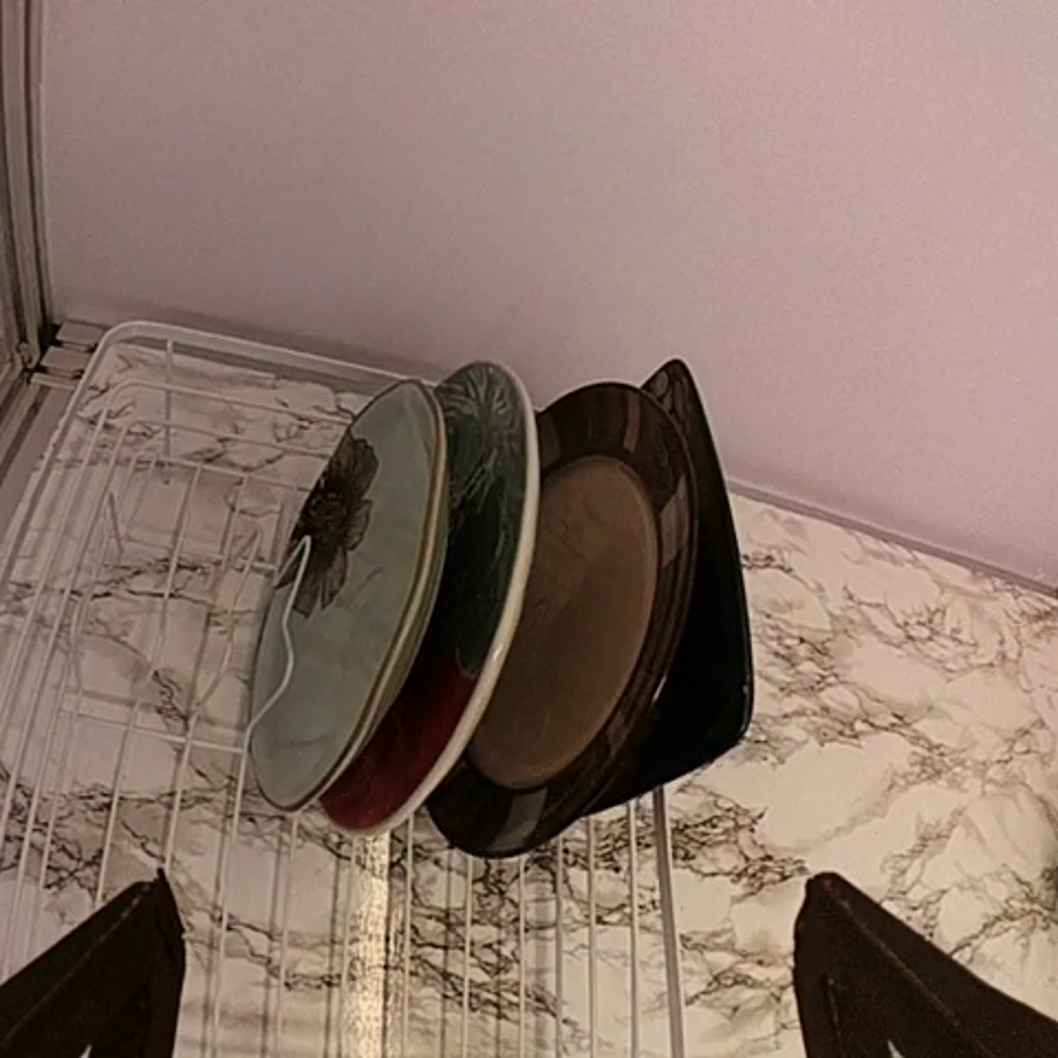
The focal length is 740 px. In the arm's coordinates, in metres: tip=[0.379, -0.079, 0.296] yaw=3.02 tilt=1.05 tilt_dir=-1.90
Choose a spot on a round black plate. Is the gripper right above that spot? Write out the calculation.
Round black plate: pixel (580, 613)
Going straight down, the gripper lands at: (298, 960)
Gap right in the picture ≈ 0.092 m
Gap up in the picture ≈ 0.137 m
Picture right, in the arm's axes = (cos(yaw), sin(yaw)) = (cos(3.02), sin(3.02)) = (-0.993, 0.121)
Picture up, in the arm's axes = (-sin(yaw), cos(yaw)) = (-0.121, -0.993)
Move = gap right × picture right + gap up × picture up = 0.092 × (-0.993, 0.121) + 0.137 × (-0.121, -0.993) = (-0.108, -0.125) m
Goal = tip + move = (0.379, -0.079) + (-0.108, -0.125) = (0.271, -0.204) m
Length of the move = √((-0.108)² + (-0.125)²) = 0.165 m
Lined up (within 0.02 m)? 0.165 ≥ 0.02, so no
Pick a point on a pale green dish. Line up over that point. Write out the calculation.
Pale green dish: pixel (344, 591)
Going straight down, the gripper lands at: (298, 960)
Gap right in the picture ≈ -0.003 m
Gap up in the picture ≈ 0.143 m
Picture right, in the arm's axes = (cos(yaw), sin(yaw)) = (cos(3.02), sin(3.02)) = (-0.993, 0.121)
Picture up, in the arm's axes = (-sin(yaw), cos(yaw)) = (-0.121, -0.993)
Move = gap right × picture right + gap up × picture up = -0.003 × (-0.993, 0.121) + 0.143 × (-0.121, -0.993) = (-0.014, -0.142) m
Goal = tip + move = (0.379, -0.079) + (-0.014, -0.142) = (0.365, -0.221) m
Length of the move = √((-0.014)² + (-0.142)²) = 0.143 m
Lined up before the move (within 0.02 m)? 0.143 ≥ 0.02, so no
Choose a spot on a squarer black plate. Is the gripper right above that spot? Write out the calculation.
Squarer black plate: pixel (710, 591)
Going straight down, the gripper lands at: (298, 960)
Gap right in the picture ≈ 0.114 m
Gap up in the picture ≈ 0.118 m
Picture right, in the arm's axes = (cos(yaw), sin(yaw)) = (cos(3.02), sin(3.02)) = (-0.993, 0.121)
Picture up, in the arm's axes = (-sin(yaw), cos(yaw)) = (-0.121, -0.993)
Move = gap right × picture right + gap up × picture up = 0.114 × (-0.993, 0.121) + 0.118 × (-0.121, -0.993) = (-0.127, -0.103) m
Goal = tip + move = (0.379, -0.079) + (-0.127, -0.103) = (0.252, -0.182) m
Length of the move = √((-0.127)² + (-0.103)²) = 0.164 m
Lined up (within 0.02 m)? 0.164 ≥ 0.02, so no
